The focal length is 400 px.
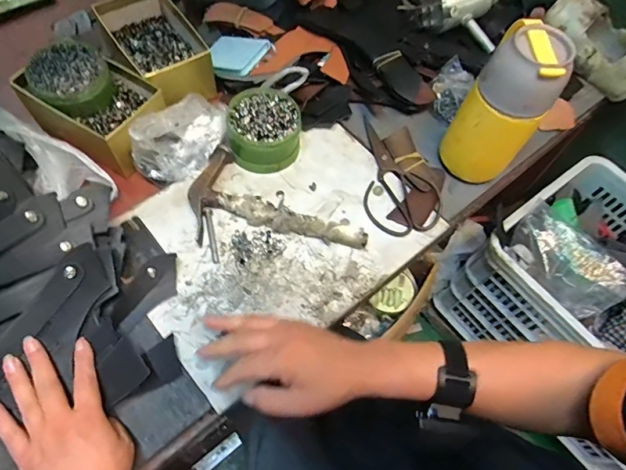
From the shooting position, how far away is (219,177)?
1.910 ft

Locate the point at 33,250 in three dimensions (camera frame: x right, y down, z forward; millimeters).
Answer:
(-293, 18, 410)

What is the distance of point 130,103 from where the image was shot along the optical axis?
0.59 meters

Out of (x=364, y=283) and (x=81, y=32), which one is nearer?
(x=364, y=283)

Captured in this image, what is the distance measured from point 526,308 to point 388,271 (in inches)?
15.11

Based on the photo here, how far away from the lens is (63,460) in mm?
330

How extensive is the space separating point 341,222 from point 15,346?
400 millimetres

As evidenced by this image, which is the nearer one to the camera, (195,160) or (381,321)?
(195,160)

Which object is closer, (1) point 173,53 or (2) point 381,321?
(1) point 173,53

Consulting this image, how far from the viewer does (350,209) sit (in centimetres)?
57.0

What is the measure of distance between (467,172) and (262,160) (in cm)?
29.2

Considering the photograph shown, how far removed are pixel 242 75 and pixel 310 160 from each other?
178 millimetres

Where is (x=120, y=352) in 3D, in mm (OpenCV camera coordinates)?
(-204, 126, 408)

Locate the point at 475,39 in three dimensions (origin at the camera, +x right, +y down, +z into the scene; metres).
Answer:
(0.259, -0.310, 0.699)

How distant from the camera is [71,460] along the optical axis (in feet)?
1.08

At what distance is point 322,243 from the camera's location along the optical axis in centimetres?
53.9

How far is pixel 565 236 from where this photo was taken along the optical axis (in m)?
0.76

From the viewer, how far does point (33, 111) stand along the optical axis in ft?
1.94

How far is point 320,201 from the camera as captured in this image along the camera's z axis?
57.4cm

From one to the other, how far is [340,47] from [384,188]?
25.3 centimetres

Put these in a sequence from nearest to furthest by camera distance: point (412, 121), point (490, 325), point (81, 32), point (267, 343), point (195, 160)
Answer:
point (267, 343) < point (195, 160) < point (412, 121) < point (81, 32) < point (490, 325)

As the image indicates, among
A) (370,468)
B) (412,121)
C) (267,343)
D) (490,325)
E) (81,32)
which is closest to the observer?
(267,343)

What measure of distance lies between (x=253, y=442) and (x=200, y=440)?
0.36m
